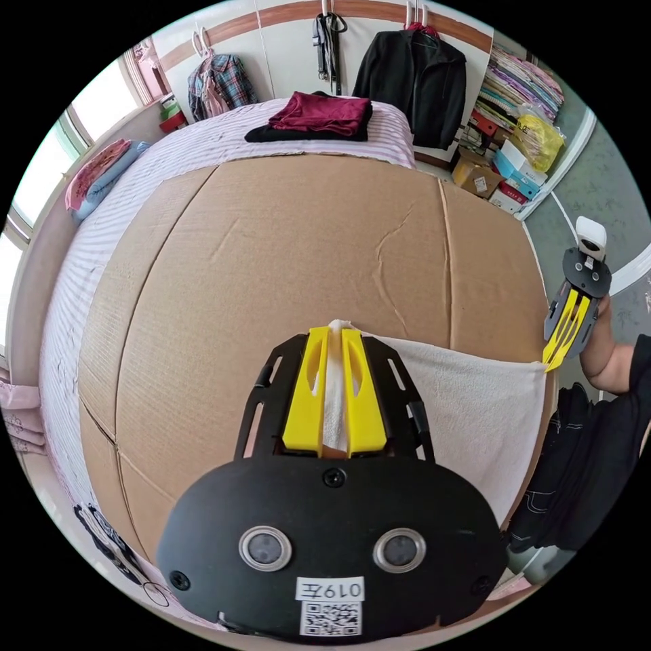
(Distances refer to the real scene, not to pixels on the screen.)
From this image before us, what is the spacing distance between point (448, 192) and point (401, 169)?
0.428ft

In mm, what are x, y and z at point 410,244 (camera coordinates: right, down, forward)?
(144, -150, 300)

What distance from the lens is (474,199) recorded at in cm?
34.1

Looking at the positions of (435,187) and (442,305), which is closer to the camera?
(442,305)

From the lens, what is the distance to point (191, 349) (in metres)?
0.267

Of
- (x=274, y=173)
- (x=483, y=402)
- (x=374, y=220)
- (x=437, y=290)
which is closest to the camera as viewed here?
(x=483, y=402)

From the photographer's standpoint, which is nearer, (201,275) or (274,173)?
(201,275)

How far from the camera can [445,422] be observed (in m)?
0.216

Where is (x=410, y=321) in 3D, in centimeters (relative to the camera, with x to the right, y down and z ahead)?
(12.1, -1.3, 26.8)

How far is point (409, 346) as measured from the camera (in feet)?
0.791

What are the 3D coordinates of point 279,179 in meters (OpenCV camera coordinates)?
(-0.118, -0.353, 0.359)

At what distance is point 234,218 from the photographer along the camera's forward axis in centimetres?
33.3

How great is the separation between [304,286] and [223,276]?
150 mm

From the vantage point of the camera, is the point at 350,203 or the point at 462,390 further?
the point at 350,203

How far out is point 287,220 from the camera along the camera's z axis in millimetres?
321

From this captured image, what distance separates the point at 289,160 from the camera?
381 mm

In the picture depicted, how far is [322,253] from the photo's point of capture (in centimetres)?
29.9

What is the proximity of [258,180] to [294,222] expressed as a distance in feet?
0.668

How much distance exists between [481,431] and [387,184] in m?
0.508

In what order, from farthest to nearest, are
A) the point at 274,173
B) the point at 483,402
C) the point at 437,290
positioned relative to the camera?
the point at 274,173, the point at 437,290, the point at 483,402

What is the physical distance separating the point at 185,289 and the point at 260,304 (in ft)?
0.563

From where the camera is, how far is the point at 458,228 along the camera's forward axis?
1.024 feet

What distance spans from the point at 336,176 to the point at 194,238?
0.346m
